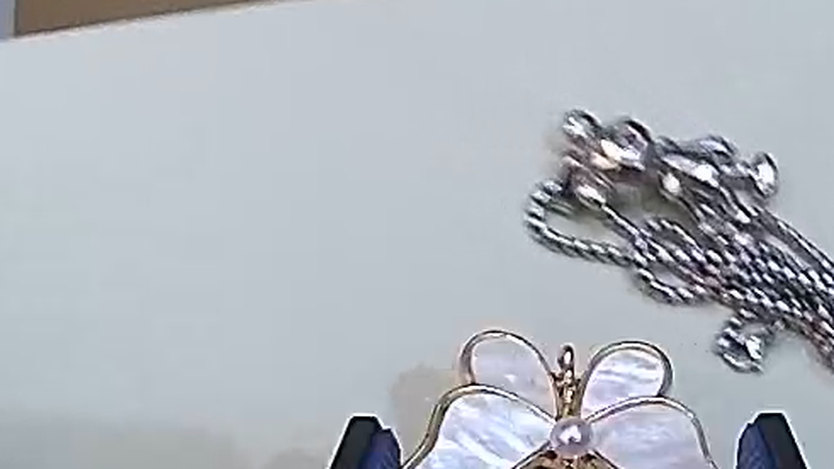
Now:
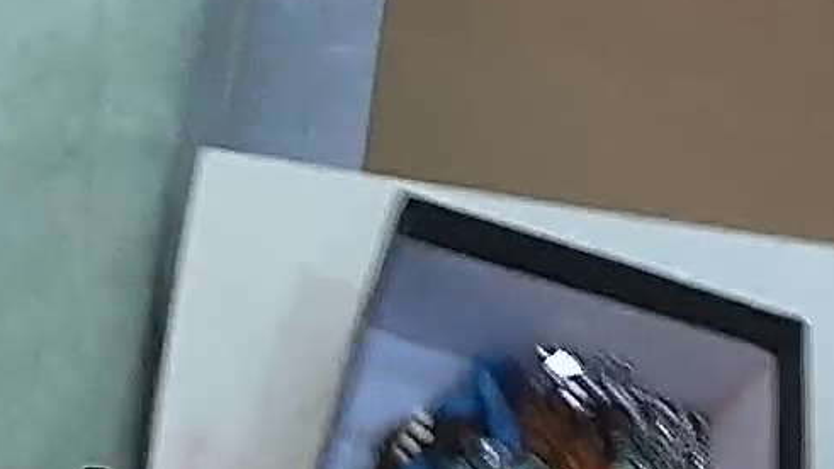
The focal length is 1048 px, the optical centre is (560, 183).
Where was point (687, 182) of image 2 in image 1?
out of view
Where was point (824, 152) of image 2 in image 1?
out of view
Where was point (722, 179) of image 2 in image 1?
out of view
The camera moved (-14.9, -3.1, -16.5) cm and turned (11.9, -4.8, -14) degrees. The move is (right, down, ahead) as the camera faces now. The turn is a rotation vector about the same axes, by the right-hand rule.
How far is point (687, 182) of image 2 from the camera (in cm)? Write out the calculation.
Match in image 1: out of view, so can't triangulate
Depth by eye ≈ 100.6 cm
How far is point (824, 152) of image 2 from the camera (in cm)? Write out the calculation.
Match in image 1: out of view, so can't triangulate
Depth by eye ≈ 109.7 cm
